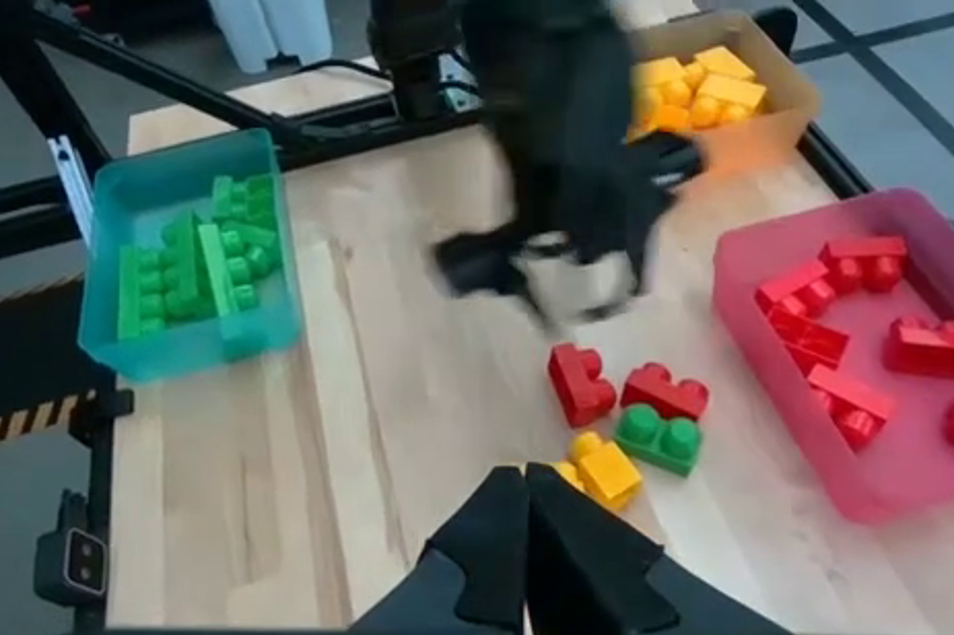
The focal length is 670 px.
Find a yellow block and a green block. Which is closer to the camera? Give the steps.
Yellow block: pixel (716, 58), depth ≈ 73.0 cm
Green block: pixel (656, 440), depth ≈ 50.8 cm
Compare the depths: 50.8 < 73.0
Closer to the camera: green block
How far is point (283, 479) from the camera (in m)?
0.549
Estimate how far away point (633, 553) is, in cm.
7.4
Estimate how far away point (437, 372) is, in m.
0.590
